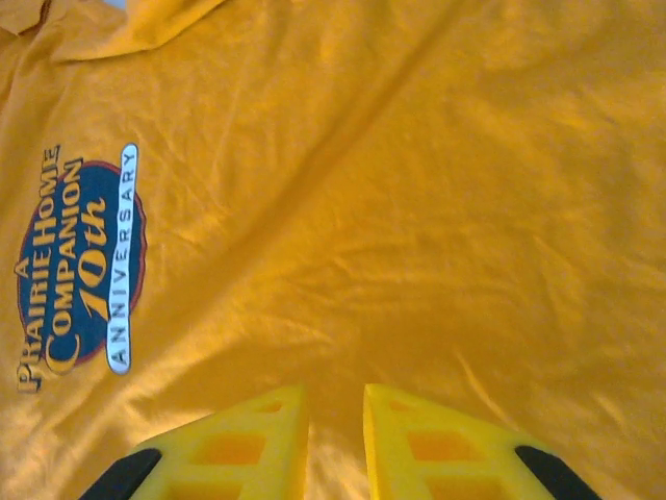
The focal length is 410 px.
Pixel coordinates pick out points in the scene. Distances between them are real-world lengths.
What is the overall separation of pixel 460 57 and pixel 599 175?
0.09 meters

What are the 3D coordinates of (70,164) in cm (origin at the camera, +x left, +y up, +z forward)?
(21.3, 7.2, 33.5)

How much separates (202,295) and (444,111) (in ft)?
0.57

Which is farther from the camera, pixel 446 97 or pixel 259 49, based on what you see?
pixel 259 49

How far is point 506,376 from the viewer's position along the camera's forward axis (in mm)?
168

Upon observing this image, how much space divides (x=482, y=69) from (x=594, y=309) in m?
0.12

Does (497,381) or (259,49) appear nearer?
(497,381)

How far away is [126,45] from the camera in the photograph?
1.018 ft

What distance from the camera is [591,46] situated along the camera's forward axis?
6.81 inches

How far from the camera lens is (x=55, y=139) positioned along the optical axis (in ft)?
1.15

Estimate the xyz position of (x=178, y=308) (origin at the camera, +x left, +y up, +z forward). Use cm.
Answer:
(9.5, -3.6, 25.9)

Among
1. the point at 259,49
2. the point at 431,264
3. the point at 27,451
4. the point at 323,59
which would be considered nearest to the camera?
the point at 431,264

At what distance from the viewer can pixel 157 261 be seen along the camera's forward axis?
27.3cm

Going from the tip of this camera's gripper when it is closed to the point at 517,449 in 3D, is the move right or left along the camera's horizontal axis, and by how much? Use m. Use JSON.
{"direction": "right", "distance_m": 0.027}

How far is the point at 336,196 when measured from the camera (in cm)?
21.8

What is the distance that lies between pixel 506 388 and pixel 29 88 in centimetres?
45.2

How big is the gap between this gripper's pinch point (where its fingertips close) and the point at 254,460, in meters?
0.03

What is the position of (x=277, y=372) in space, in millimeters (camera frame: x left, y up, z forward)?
(27, -65, 218)

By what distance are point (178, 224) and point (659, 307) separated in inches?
10.02

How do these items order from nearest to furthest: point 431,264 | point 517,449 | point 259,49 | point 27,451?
point 517,449 → point 431,264 → point 259,49 → point 27,451

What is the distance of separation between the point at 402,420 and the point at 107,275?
0.28 metres

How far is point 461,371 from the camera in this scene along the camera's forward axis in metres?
0.18

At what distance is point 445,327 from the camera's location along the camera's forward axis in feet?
0.60

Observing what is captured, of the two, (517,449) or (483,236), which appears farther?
(483,236)

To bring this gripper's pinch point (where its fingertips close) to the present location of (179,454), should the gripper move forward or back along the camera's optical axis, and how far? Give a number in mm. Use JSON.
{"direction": "back", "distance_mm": 31}

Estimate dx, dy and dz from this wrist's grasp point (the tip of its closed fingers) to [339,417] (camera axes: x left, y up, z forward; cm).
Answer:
(-0.4, -4.5, 10.5)

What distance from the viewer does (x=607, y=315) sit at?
0.16m
